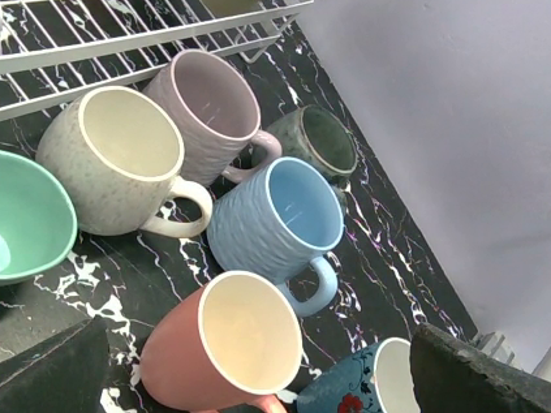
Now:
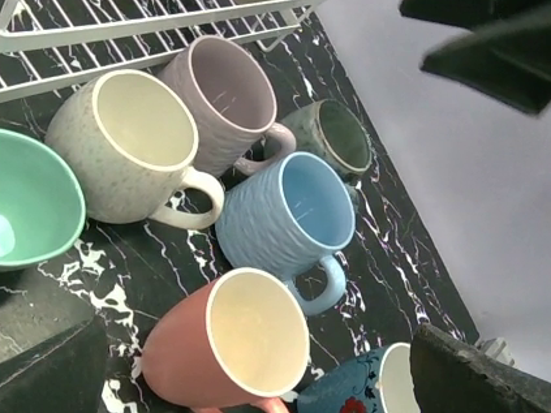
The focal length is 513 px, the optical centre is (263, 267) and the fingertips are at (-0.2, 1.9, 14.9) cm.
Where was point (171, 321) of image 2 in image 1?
[166, 327]
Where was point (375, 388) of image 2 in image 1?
[371, 383]
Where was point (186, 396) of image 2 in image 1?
[185, 400]
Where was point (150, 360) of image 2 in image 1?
[148, 367]
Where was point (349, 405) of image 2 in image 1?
[346, 402]
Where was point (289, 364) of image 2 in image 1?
[283, 362]
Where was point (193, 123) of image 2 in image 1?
[178, 134]
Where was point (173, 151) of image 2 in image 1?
[160, 162]
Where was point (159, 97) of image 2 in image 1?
[144, 110]
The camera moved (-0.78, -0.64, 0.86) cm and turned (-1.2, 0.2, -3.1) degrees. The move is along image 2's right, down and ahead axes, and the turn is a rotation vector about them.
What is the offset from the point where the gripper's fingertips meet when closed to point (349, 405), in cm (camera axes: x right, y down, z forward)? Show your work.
Match in image 1: (346, 402)
Lens distortion: small
With the camera's turn undone = (346, 402) rotated by (1.2, -0.2, 3.1) degrees = (337, 395)
Parallax in x = 337 - 349 = -12 px
Pixels from centre = 337 - 263 = 74 px
Depth = (focal length * move right - pixels from centre * move ahead) / parallax = (513 * (-0.78) - 74 * 0.86) / (-12) = (-400.14 - 63.64) / (-12) = -463.78 / (-12) = 38.6 cm
Right of the camera = (x - centre x) * depth / focal length = (349 - 263) * 38.6 / 513 = 6.5 cm
Down from the camera = (y - centre y) * depth / focal length = (405 - 267) * 38.6 / 513 = 10.4 cm
Offset = (right, down, depth) - fingertips = (6.5, 10.4, 38.6) - (-0.2, 1.9, 14.9) = (6.7, 8.5, 23.7) cm
Between the fingers? no
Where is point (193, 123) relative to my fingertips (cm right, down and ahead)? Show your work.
Match in image 1: (178, 134)
Lens distortion: small, but the point shifts too little to triangulate reliably
Estimated depth ≈ 36.2 cm
Right of the camera = (x - centre x) * depth / focal length = (193 - 263) * 36.2 / 513 = -4.9 cm
Down from the camera = (y - centre y) * depth / focal length = (123 - 267) * 36.2 / 513 = -10.2 cm
Offset = (right, down, depth) - fingertips = (-4.9, -10.2, 36.2) - (-0.2, 1.9, 14.9) = (-4.7, -12.1, 21.3) cm
Between the fingers? no
